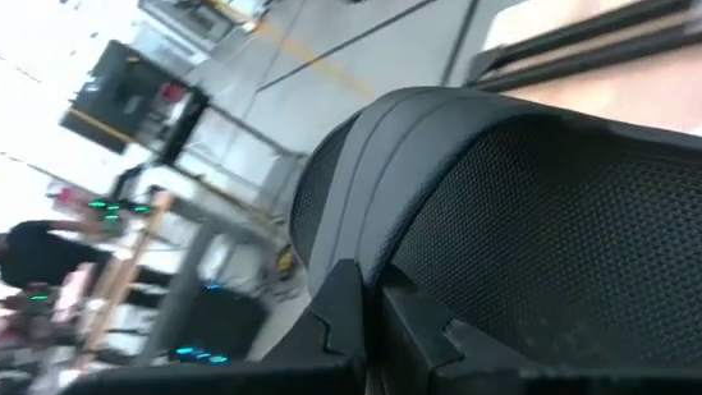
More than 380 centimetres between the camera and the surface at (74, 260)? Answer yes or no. no
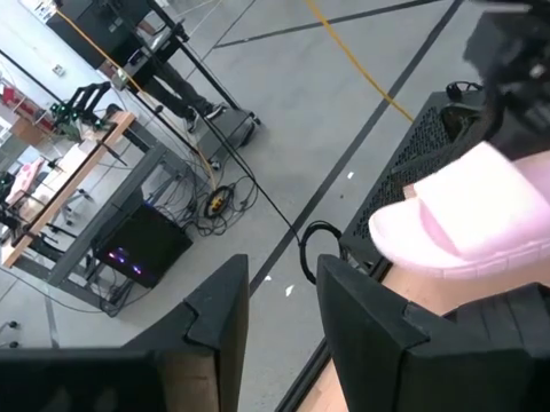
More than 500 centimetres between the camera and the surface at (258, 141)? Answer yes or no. no
